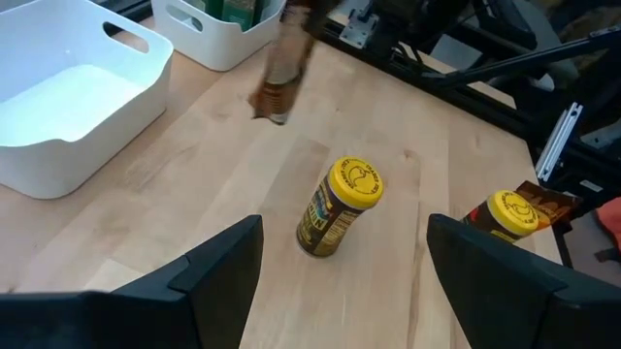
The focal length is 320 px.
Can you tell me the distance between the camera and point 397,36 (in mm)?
603

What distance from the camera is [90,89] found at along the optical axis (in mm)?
366

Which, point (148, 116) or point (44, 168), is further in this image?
point (148, 116)

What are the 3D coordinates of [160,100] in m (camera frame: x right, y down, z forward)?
(-0.176, -0.089, 0.360)

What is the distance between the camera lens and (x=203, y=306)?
0.212 feet

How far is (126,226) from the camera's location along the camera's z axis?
11.29 inches

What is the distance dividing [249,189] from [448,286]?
286 millimetres

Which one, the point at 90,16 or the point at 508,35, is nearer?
the point at 90,16

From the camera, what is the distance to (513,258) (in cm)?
7.1

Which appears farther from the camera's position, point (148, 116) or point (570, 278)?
point (148, 116)

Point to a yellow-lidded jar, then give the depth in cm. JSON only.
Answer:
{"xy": [339, 206], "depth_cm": 26.3}

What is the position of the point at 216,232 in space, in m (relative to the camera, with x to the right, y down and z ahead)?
(-0.095, 0.054, 0.311)

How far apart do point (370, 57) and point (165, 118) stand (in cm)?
41.8

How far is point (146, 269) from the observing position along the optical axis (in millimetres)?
270

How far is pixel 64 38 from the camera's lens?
0.352 metres

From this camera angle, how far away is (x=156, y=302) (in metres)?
0.049

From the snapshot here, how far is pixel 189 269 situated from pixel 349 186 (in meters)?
0.198

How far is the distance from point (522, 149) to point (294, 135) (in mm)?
483

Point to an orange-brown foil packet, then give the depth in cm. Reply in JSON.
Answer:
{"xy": [277, 79], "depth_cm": 25.9}
